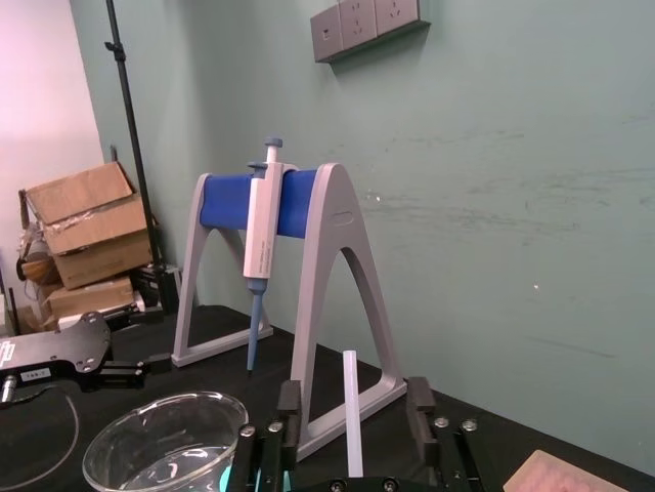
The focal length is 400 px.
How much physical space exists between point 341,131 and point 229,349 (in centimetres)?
50.3

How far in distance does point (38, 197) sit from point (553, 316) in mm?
1774

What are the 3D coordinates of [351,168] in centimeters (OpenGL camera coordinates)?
(4.3, 18.0, -86.3)

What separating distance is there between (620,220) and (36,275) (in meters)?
2.179

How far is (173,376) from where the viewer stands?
56.3 cm

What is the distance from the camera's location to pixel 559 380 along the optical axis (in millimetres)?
629

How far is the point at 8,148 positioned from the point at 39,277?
79.2cm

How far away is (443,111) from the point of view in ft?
2.230

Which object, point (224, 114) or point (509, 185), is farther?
point (224, 114)

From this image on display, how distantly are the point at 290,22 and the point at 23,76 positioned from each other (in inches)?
77.96

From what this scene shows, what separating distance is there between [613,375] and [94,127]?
264.7cm

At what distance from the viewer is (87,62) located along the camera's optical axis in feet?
7.184

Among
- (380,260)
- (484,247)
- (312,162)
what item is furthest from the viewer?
(312,162)

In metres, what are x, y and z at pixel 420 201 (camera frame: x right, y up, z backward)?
(0.165, 0.095, -0.751)

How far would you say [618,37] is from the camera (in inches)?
19.34

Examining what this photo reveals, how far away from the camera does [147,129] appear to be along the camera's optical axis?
166.3 cm

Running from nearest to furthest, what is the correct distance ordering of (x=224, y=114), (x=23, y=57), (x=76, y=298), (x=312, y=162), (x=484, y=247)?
(x=484, y=247), (x=312, y=162), (x=224, y=114), (x=76, y=298), (x=23, y=57)

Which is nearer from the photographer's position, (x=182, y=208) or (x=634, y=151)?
(x=634, y=151)

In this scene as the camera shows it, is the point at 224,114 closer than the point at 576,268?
No

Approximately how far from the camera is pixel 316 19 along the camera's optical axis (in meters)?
0.802

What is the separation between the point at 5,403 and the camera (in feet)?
1.048

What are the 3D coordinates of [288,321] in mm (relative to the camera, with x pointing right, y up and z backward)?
(-126, -198, -1166)

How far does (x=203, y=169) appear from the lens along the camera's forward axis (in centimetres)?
137.0
